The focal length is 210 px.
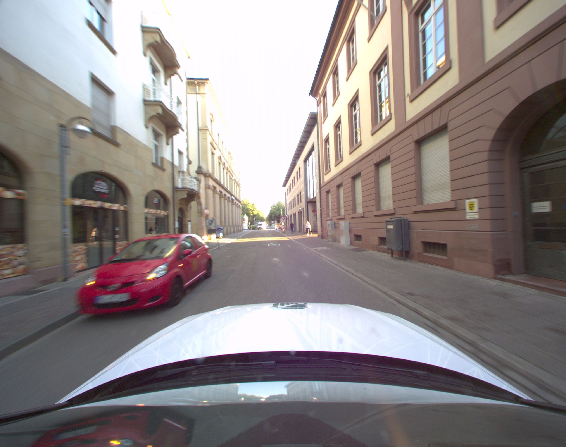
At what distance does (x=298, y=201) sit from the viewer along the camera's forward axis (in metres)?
32.8

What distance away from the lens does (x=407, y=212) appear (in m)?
7.62

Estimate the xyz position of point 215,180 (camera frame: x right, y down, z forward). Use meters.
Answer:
(-8.85, -5.05, 26.17)

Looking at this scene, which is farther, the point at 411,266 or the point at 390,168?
the point at 390,168

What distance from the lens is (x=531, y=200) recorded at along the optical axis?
16.8 feet

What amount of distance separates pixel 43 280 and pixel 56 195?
95.8 inches

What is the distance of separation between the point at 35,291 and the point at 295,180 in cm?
3179

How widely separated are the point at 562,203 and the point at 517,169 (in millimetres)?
1078

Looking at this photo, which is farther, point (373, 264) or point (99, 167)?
point (99, 167)

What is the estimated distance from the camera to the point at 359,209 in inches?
473

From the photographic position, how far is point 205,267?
633cm

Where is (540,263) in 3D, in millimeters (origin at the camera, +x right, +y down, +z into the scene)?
(5380, 854, 4485)

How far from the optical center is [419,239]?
7033mm

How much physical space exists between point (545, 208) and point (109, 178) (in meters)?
14.8

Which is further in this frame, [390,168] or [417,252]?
[390,168]

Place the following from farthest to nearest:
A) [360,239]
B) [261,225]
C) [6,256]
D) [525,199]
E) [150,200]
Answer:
1. [261,225]
2. [150,200]
3. [360,239]
4. [6,256]
5. [525,199]

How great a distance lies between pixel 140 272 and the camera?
391 cm

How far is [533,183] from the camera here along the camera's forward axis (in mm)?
5211

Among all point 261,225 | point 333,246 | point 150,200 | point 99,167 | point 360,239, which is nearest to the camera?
point 99,167

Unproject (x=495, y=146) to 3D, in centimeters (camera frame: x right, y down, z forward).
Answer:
(480, -172, 487)

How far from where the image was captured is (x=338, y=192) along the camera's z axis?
15.3 meters

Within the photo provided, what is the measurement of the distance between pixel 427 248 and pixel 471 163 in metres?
2.85

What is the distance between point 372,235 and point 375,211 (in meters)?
1.23
